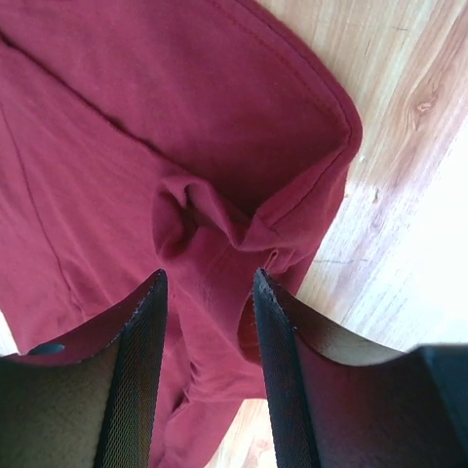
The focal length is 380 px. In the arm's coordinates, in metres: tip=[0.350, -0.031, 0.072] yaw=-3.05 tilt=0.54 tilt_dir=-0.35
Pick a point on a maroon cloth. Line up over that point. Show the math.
Maroon cloth: at (117, 140)
Going straight down, the gripper lands at: (237, 249)
Offset right in the picture ≈ -0.084 m
Offset up in the picture ≈ 0.024 m
Picture right, in the arm's axes = (cos(yaw), sin(yaw)) = (cos(-3.05), sin(-3.05)) = (-0.996, -0.091)
Picture up, in the arm's axes = (-sin(yaw), cos(yaw)) = (0.091, -0.996)
Move = offset right × picture right + offset up × picture up = -0.084 × (-0.996, -0.091) + 0.024 × (0.091, -0.996) = (0.086, -0.016) m
New position = tip + move = (0.350, -0.031) + (0.086, -0.016) = (0.436, -0.047) m
Length of the move = √(0.086² + (-0.016)²) = 0.087 m
Lined up already (within 0.02 m)? 0.087 ≥ 0.02, so no
